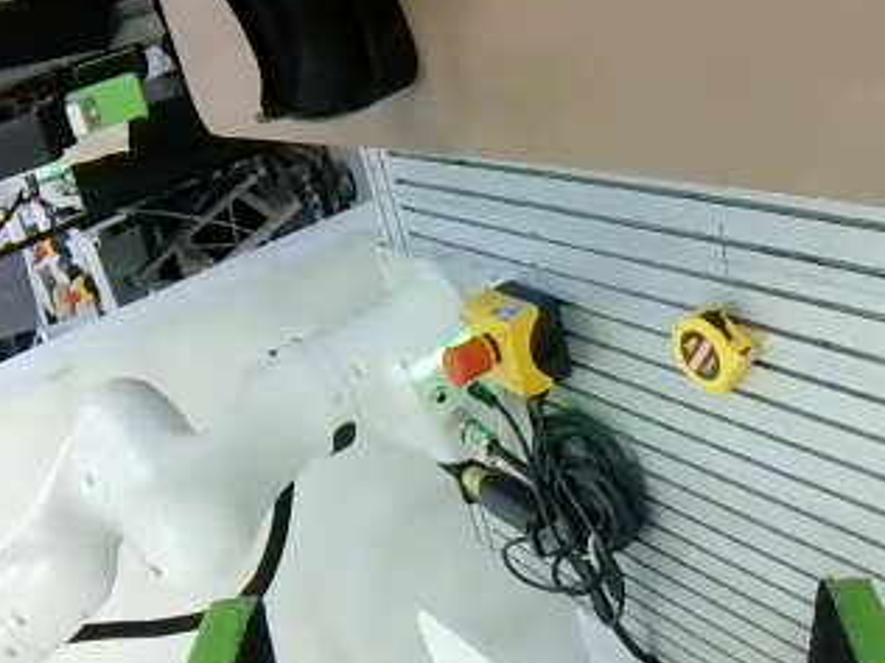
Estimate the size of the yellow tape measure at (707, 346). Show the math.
True size ≈ 6.1 cm
Edges: (681, 320), (741, 379)
Apparent size = √((741 - 681)² + (379 - 320)²) = 84 px
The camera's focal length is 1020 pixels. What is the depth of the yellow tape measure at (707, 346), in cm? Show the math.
Depth = focal length · true size / apparent size = 1020 · 6.1 / 84 = 74.1 cm
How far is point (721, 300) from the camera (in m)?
0.718
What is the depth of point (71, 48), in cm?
169.0
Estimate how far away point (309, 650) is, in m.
1.662
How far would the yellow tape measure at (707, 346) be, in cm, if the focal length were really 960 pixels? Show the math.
Depth = focal length · true size / apparent size = 960 · 6.1 / 84 = 69.7 cm
